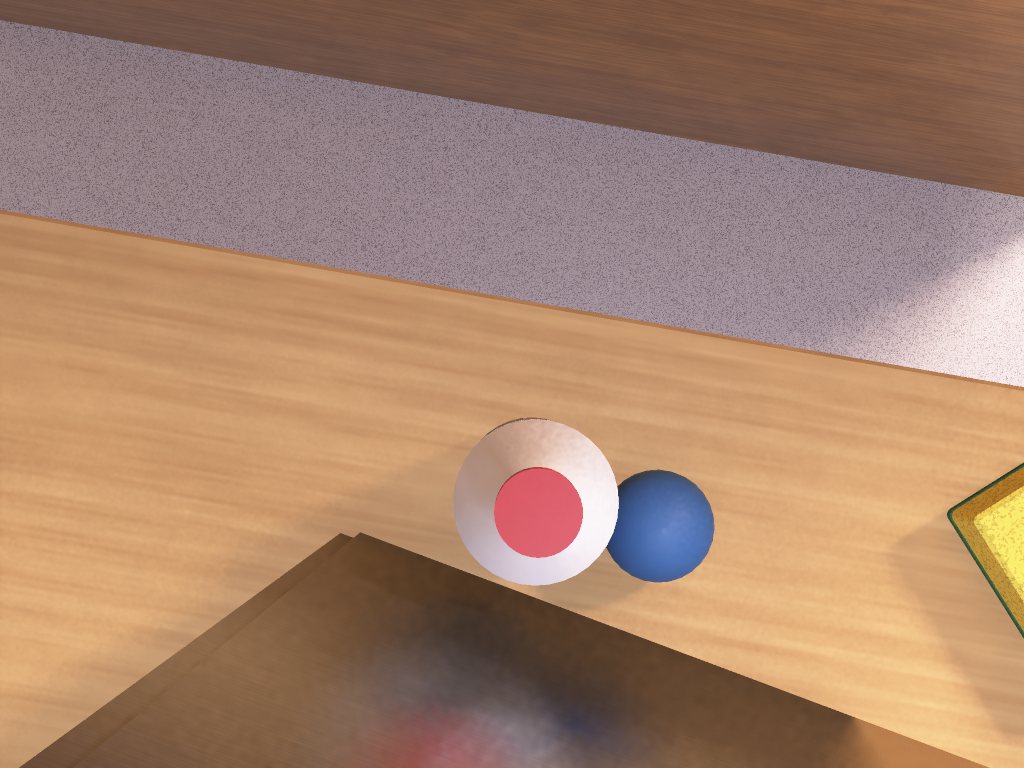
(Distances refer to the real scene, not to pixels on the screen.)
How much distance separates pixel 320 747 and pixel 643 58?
3.071ft

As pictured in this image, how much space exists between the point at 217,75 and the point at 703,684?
1.050 meters

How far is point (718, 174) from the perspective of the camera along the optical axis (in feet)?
4.540

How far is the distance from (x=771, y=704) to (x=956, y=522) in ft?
0.414

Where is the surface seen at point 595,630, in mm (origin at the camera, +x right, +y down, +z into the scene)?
(36, 108, 563)

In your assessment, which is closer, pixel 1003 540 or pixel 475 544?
pixel 475 544

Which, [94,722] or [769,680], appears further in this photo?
[769,680]

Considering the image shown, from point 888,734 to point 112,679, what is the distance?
1.164ft

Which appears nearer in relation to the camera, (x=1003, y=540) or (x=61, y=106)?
(x=1003, y=540)

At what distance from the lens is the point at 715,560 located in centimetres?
59.5

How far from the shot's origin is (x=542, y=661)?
17.51 inches

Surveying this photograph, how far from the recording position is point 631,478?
567 millimetres

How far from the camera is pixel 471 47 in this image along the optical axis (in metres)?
1.173

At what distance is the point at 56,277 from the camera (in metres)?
0.598

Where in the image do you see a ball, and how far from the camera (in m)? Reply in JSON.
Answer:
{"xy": [661, 526], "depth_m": 0.546}

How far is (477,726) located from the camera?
325 millimetres

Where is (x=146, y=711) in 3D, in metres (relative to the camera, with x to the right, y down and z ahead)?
(-0.069, 0.062, 0.245)

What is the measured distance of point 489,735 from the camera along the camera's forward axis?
1.051ft
